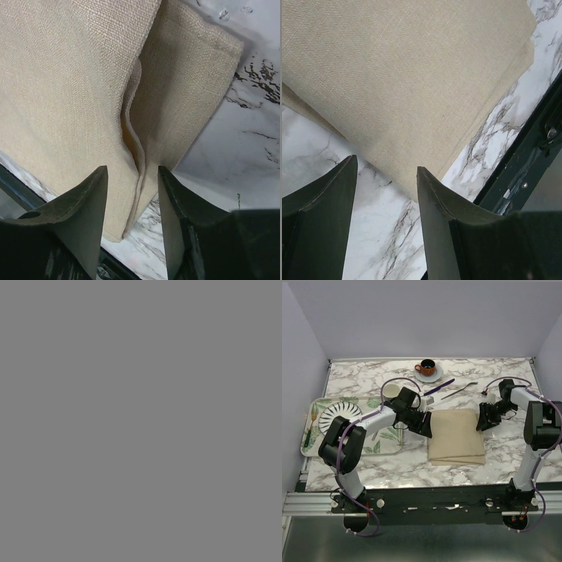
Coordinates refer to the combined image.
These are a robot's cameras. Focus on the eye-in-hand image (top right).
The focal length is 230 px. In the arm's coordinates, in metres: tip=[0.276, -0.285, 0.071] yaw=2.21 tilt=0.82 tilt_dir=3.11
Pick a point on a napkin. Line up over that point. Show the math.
Napkin: pixel (399, 75)
Spot straight below the gripper: (354, 152)
Error right in the picture ≈ 0.037 m
Error up in the picture ≈ 0.061 m
Picture right, in the arm's axes = (cos(yaw), sin(yaw)) = (cos(2.21), sin(2.21)) = (-0.597, 0.803)
Picture up, in the arm's axes = (-sin(yaw), cos(yaw)) = (-0.803, -0.597)
Move = error right × picture right + error up × picture up = 0.037 × (-0.597, 0.803) + 0.061 × (-0.803, -0.597) = (-0.071, -0.007) m
Goal = tip + move = (0.276, -0.285) + (-0.071, -0.007) = (0.205, -0.292) m
Length of the move = √((-0.071)² + (-0.007)²) = 0.071 m
Lined up already (within 0.02 m)? 0.071 ≥ 0.02, so no
